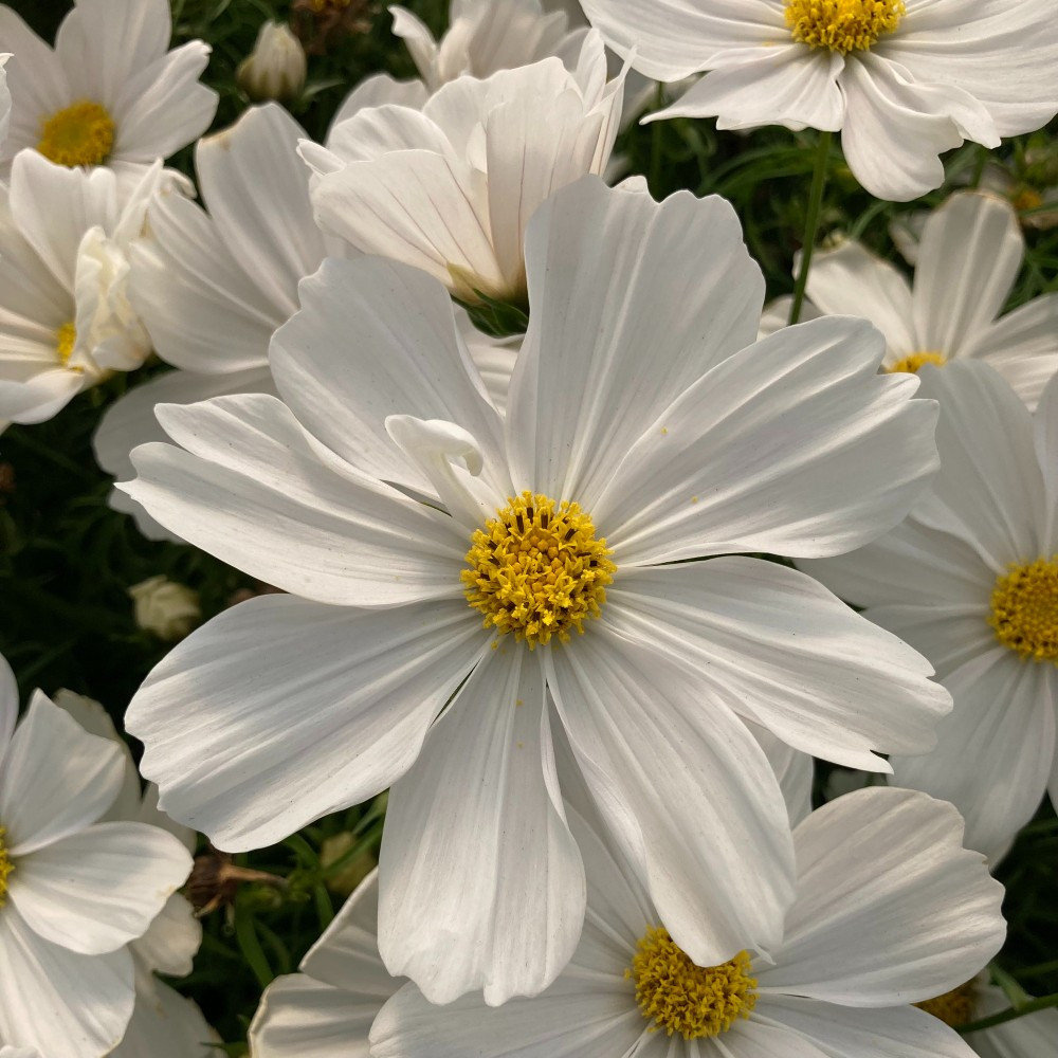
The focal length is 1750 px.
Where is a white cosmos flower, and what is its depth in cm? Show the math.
Pixel: (497, 628)
Edges: (180, 819), (878, 356)
Apparent size = √((878 - 180)² + (819 - 356)²) = 838 px
Real size ≈ 7.5 cm
Depth = focal length · real size / apparent size = 1750 · 7.5 / 838 = 15.7 cm
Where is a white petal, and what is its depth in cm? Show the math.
Pixel: (294, 710)
Edges: (145, 770), (485, 637)
Apparent size = √((485 - 145)² + (770 - 637)²) = 365 px
Real size ≈ 3.2 cm
Depth = focal length · real size / apparent size = 1750 · 3.2 / 365 = 15.3 cm
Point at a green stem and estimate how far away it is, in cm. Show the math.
Pixel: (812, 223)
Edges: (795, 323), (826, 132)
Apparent size = √((826 - 795)² + (323 - 132)²) = 193 px
Real size ≈ 2.0 cm
Depth = focal length · real size / apparent size = 1750 · 2.0 / 193 = 18.1 cm
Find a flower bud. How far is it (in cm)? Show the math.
Pixel: (273, 66)
Edges: (261, 102), (286, 24)
Apparent size = √((286 - 261)² + (102 - 24)²) = 82 px
Real size ≈ 1.0 cm
Depth = focal length · real size / apparent size = 1750 · 1.0 / 82 = 21.3 cm
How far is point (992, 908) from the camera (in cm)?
16.7
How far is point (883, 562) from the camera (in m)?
0.19
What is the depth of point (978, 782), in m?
0.18
